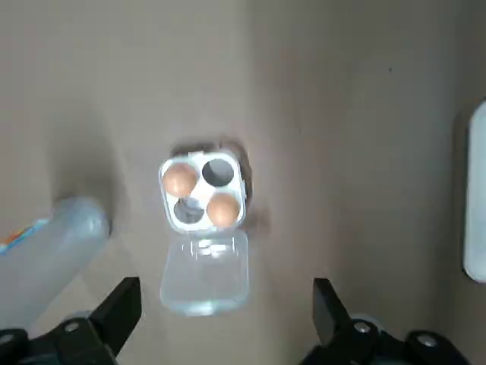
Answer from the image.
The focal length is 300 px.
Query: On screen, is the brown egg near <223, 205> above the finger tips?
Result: yes
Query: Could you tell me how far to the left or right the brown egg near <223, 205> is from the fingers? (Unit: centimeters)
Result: 2.2 to the left
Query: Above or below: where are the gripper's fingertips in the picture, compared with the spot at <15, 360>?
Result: above
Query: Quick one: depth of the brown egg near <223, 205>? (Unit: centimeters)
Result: 37.4
